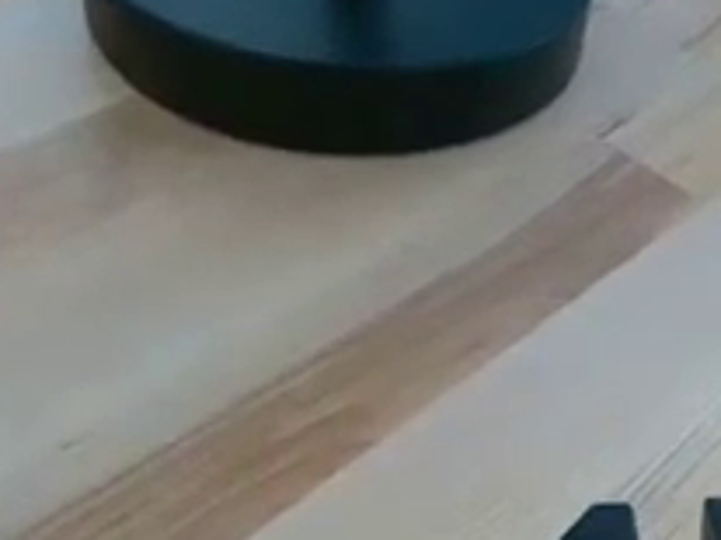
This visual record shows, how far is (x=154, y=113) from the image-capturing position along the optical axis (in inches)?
12.87

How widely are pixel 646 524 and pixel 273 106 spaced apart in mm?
149

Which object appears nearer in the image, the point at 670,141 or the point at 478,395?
the point at 478,395

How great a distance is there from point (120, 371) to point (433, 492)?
0.244ft

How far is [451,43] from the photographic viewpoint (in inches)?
12.36

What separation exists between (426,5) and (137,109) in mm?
85

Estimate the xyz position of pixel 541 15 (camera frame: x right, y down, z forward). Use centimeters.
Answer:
(5.3, -7.3, 32.9)

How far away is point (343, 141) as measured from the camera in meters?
0.315

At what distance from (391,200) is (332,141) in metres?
0.024

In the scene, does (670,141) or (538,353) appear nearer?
(538,353)

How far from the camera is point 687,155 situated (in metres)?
0.328

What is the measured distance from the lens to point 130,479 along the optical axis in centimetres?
23.8

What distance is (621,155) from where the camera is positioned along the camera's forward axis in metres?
0.326

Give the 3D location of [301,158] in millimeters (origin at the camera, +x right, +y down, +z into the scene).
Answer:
(-14, -30, 316)

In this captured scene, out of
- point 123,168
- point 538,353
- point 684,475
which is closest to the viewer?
point 684,475

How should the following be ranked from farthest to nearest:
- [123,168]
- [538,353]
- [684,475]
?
[123,168], [538,353], [684,475]

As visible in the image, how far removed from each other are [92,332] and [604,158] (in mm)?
149

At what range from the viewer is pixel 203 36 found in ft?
1.012

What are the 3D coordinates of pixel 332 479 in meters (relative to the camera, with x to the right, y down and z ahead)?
(-0.005, 0.044, 0.239)

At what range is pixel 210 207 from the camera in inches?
11.81

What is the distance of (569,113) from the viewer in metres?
0.340

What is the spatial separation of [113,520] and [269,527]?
1.18 inches

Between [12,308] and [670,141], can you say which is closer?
[12,308]
